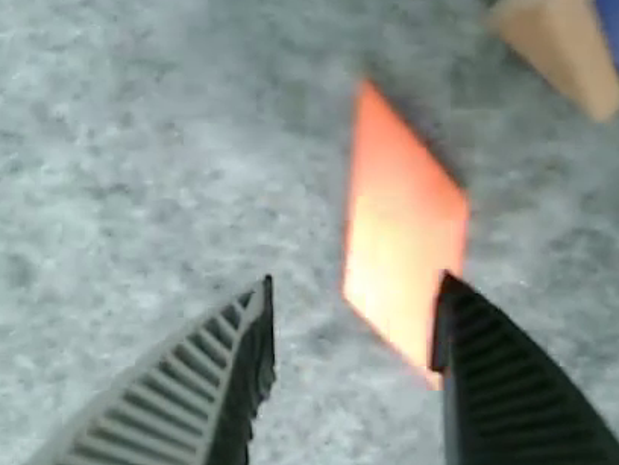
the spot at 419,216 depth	152 mm
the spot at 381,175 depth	150 mm
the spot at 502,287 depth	161 mm
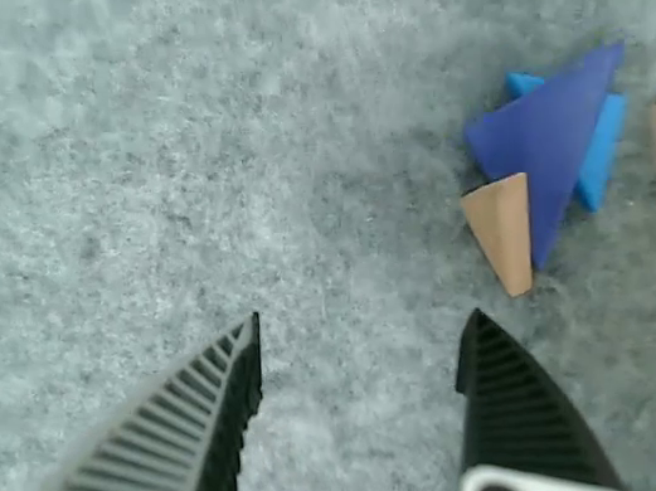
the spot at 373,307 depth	174 mm
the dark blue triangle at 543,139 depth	154 mm
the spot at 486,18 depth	167 mm
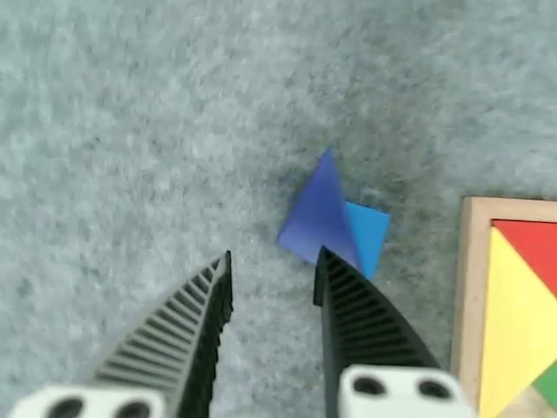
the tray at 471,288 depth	184 mm
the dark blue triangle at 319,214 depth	174 mm
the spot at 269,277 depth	185 mm
